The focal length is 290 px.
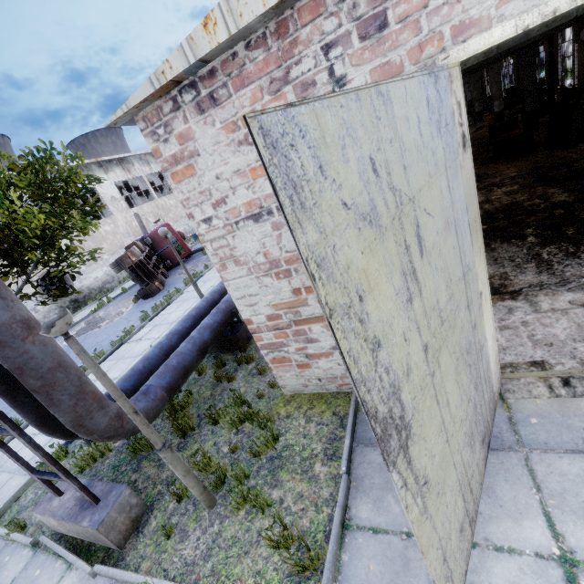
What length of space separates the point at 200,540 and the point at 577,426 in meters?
4.83

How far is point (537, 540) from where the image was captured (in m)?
2.69

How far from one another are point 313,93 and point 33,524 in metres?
8.23

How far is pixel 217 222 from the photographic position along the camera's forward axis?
4.14 metres

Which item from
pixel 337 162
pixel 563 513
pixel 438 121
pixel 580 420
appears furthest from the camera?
pixel 580 420

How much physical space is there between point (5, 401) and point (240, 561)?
412 cm

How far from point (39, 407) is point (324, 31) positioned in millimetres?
6274

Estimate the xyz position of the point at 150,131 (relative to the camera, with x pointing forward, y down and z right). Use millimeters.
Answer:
(3756, -2060, -1825)

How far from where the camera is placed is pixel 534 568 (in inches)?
100

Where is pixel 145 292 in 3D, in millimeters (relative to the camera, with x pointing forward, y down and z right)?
(16719, 26, -8385)

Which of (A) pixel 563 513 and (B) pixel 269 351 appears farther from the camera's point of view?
(B) pixel 269 351

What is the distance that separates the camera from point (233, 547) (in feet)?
11.9

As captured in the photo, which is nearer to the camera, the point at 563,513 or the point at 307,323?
the point at 563,513

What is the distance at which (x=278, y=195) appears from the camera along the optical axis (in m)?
0.93

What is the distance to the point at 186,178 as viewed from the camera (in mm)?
3939

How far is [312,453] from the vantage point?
4340 millimetres

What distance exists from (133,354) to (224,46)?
33.3 feet

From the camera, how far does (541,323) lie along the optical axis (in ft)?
15.2

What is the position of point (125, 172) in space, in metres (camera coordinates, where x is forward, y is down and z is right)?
(28.28, -11.62, -16.13)

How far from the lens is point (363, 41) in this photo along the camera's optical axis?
271 centimetres

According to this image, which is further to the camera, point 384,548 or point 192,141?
point 192,141

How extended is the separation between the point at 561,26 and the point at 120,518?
1775 centimetres

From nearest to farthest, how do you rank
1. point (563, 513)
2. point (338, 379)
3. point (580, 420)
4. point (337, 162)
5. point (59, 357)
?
point (337, 162), point (563, 513), point (580, 420), point (59, 357), point (338, 379)
